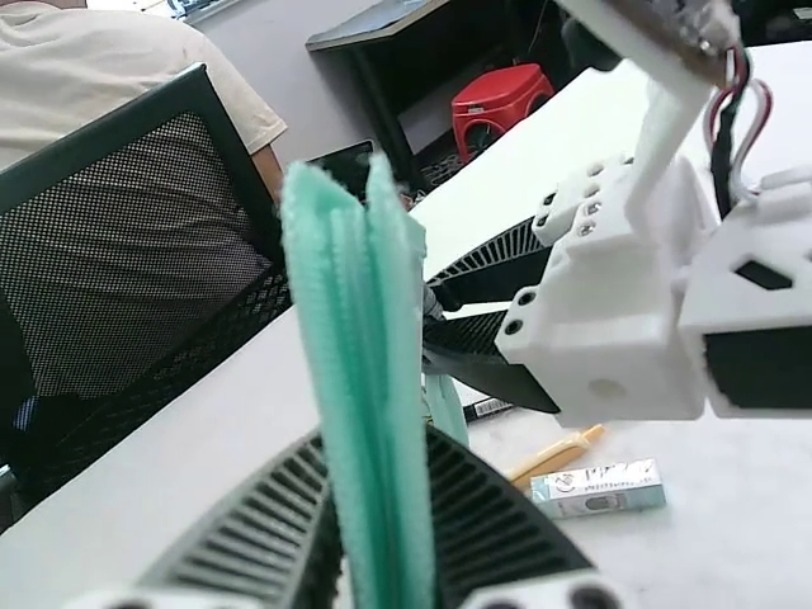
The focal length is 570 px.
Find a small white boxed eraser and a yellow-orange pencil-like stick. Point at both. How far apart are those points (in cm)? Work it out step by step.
Small white boxed eraser: at (596, 487), depth ≈ 26.6 cm
Yellow-orange pencil-like stick: at (558, 454), depth ≈ 29.9 cm
Offset in the image plane ≈ 1.1 cm
Depth offset = 29.9 − 26.6 = 3.3 cm
Straight-line distance = √(offset in the image plane² + depth offset²) = √(1.1² + 3.3²) = 3.5 cm
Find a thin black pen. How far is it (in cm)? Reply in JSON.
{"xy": [489, 409], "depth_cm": 34.6}
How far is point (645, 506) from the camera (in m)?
0.260
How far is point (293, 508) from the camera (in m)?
0.096
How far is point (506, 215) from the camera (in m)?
0.530
